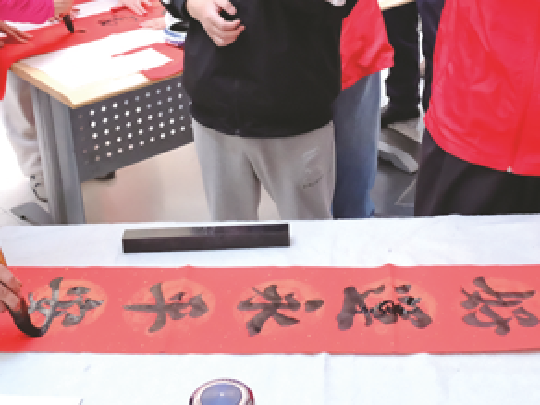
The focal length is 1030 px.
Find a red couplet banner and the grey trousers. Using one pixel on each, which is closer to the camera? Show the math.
Red couplet banner: pixel (415, 304), depth ≈ 168.4 cm
Grey trousers: pixel (270, 171), depth ≈ 246.7 cm
Depths: 168.4 < 246.7
Closer: red couplet banner
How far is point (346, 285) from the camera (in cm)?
173.6
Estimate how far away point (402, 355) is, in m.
1.579
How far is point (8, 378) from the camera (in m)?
1.550
